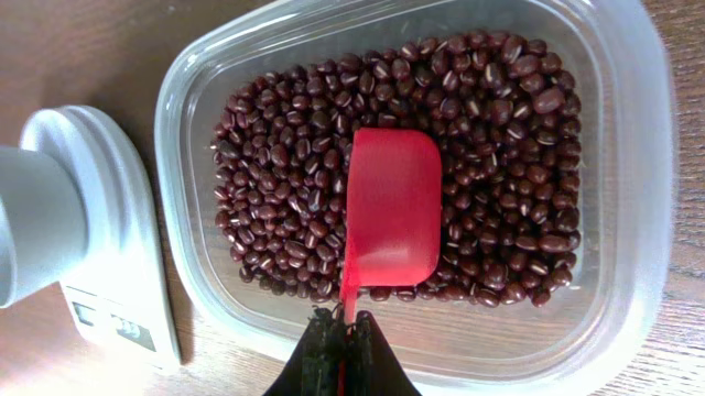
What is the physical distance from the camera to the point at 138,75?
271mm

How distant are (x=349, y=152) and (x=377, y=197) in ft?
0.086

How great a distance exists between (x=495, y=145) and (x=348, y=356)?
77 mm

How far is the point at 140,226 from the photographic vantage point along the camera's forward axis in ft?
0.870

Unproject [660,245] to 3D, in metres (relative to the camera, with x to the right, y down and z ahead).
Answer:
(0.062, 0.010, 0.071)

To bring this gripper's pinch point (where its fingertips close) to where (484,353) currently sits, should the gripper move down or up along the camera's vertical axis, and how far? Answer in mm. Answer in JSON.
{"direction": "down", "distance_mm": 38}

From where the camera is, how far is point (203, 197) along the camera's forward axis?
15.3 cm

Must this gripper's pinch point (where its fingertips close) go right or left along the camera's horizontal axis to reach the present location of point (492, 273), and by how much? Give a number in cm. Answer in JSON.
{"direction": "right", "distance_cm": 4.7}

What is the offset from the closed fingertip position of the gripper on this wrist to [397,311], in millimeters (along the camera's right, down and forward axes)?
(25, 25, 91)

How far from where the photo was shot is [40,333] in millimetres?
469

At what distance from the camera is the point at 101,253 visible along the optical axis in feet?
0.872

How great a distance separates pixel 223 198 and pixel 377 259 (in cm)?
8.1

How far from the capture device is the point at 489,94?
10.9 centimetres

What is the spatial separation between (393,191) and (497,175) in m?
0.034

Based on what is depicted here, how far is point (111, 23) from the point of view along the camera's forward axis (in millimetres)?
278

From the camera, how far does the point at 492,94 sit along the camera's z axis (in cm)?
10.9

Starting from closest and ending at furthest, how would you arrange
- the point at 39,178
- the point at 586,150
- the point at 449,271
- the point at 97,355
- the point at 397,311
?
the point at 586,150
the point at 449,271
the point at 397,311
the point at 39,178
the point at 97,355

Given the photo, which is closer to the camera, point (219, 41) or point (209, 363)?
point (219, 41)

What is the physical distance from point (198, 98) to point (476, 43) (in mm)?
104

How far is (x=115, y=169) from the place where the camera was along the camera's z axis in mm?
257

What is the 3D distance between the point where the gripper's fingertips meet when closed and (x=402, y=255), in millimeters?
27

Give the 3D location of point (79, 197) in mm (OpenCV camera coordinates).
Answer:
(-199, 0, 262)

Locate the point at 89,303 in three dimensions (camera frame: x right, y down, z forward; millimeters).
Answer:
(-242, 99, 330)

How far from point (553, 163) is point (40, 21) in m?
0.451

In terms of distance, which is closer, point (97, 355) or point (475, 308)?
point (475, 308)

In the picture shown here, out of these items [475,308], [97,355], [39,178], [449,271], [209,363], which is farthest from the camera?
[97,355]

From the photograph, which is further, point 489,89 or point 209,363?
point 209,363
